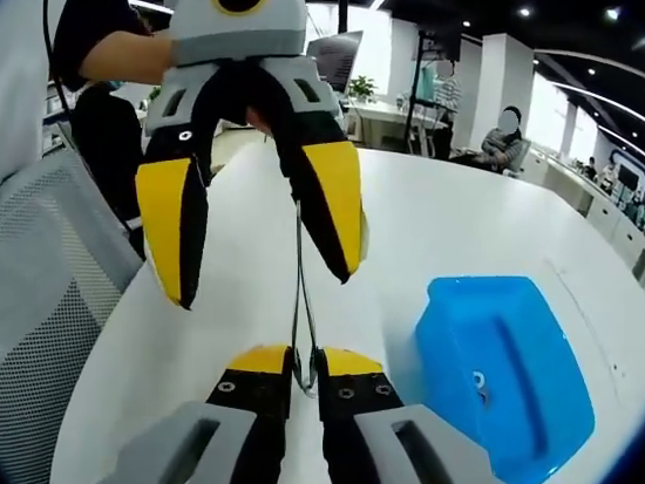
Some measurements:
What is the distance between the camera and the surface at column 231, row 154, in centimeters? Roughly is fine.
Estimated at 283 cm.
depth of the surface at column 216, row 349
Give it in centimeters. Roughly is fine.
I'd estimate 16 cm.
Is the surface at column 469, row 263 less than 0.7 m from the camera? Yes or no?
Yes
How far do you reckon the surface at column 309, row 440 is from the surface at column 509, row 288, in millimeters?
199 mm or so.
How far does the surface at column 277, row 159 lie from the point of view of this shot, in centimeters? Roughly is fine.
I'd say 50 cm.
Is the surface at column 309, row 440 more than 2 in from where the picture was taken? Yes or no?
Yes
